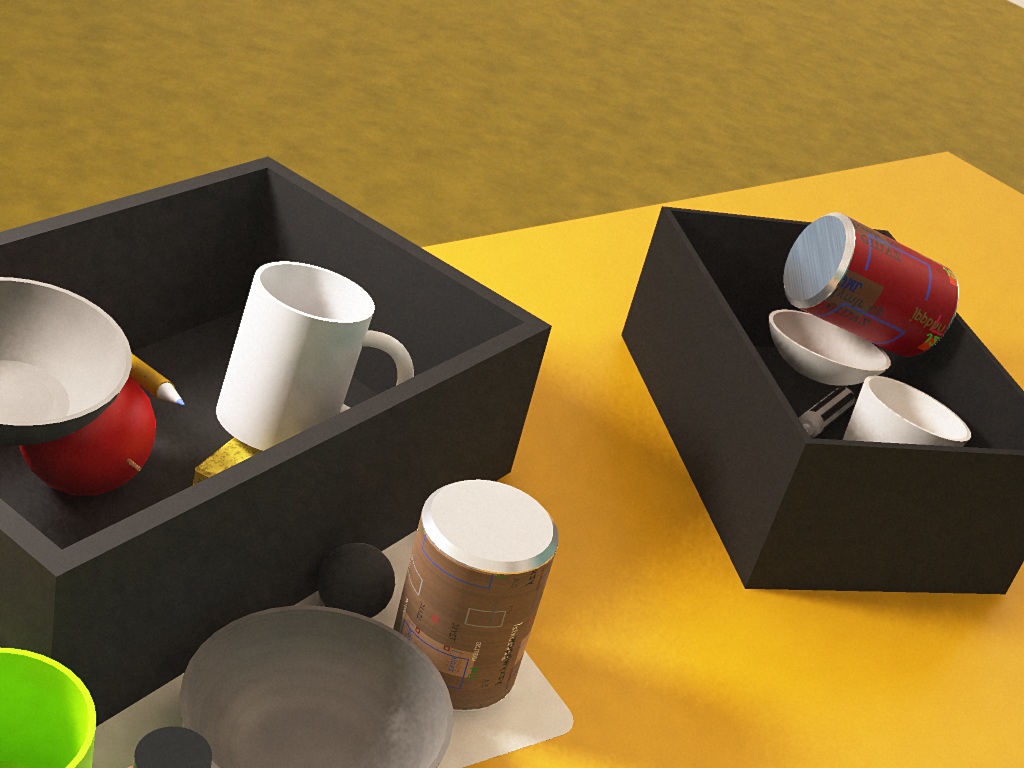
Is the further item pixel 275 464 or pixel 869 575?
pixel 869 575

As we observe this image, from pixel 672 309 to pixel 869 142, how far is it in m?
2.654

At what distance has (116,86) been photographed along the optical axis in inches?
111.72

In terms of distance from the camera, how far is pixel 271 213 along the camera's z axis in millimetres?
1012

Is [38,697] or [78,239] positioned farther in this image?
[78,239]

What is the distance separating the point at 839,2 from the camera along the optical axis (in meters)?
4.544

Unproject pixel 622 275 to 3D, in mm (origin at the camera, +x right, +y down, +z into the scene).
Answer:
(97, -96, 1247)

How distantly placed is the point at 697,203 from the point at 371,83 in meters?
1.866

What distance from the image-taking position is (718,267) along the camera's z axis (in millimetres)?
1134

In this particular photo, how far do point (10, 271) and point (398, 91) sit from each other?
2.356 meters

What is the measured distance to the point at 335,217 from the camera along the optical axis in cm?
97.4

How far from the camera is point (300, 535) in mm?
782

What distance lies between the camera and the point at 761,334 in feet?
3.882

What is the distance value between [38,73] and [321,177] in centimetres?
62.3

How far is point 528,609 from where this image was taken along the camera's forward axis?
0.748 m

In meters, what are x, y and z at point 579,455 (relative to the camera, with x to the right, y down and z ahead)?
(0.048, 0.051, 1.005)

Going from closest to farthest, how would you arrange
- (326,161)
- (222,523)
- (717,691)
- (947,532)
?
(222,523) → (717,691) → (947,532) → (326,161)
